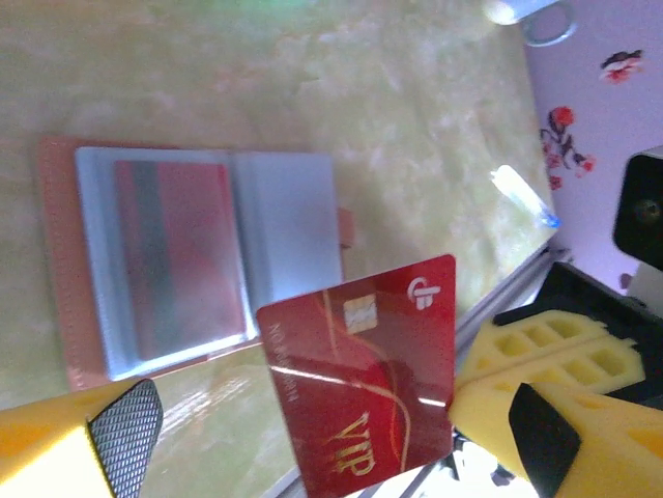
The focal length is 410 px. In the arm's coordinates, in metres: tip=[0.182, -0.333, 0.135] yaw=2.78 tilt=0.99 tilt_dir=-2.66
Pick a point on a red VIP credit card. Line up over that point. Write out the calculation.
Red VIP credit card: pixel (356, 389)
Spot straight below the gripper: (292, 369)
Offset right in the image: about 0.021 m
Offset up in the image: about -0.007 m
Image right, in the arm's axes = (cos(yaw), sin(yaw)) = (cos(2.78), sin(2.78)) = (-0.935, 0.354)
Image up, in the arm's axes = (-sin(yaw), cos(yaw)) = (-0.354, -0.935)
Move = offset right * image right + offset up * image up = 0.021 * (-0.935, 0.354) + (-0.007) * (-0.354, -0.935) = (-0.017, 0.014) m
Target = tip + move = (0.182, -0.333) + (-0.017, 0.014) = (0.165, -0.319) m
Length of the move = sqrt((-0.017)^2 + 0.014^2) = 0.022 m
Lined up already (within 0.02 m)? 0.022 >= 0.02, so no
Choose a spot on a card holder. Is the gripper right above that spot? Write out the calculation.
Card holder: pixel (62, 270)
Spot straight below the gripper: (292, 369)
Offset right in the image: about -0.035 m
Offset up in the image: about 0.030 m
Image right, in the arm's axes = (cos(yaw), sin(yaw)) = (cos(2.78), sin(2.78)) = (-0.935, 0.354)
Image up, in the arm's axes = (-sin(yaw), cos(yaw)) = (-0.354, -0.935)
Move = offset right * image right + offset up * image up = -0.035 * (-0.935, 0.354) + 0.030 * (-0.354, -0.935) = (0.022, -0.040) m
Target = tip + move = (0.182, -0.333) + (0.022, -0.040) = (0.204, -0.373) m
Length of the move = sqrt(0.022^2 + (-0.040)^2) = 0.046 m
Lined up (within 0.02 m)? 0.046 >= 0.02, so no
